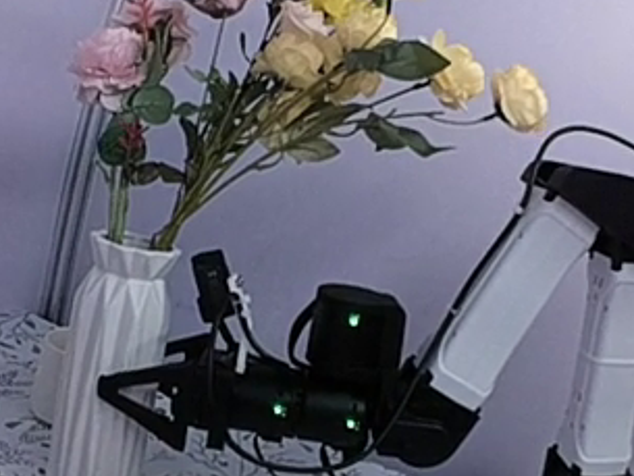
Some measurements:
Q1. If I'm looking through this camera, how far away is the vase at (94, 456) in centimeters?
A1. 52.0 cm

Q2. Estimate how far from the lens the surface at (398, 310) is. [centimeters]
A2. 53.2 cm

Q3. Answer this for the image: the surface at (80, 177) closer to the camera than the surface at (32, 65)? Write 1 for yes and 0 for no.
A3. 0

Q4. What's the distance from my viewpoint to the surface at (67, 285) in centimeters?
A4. 102.5 cm

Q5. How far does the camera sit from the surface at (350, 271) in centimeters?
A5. 89.1 cm

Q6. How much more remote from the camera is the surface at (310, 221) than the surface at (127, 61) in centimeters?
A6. 39.2 cm

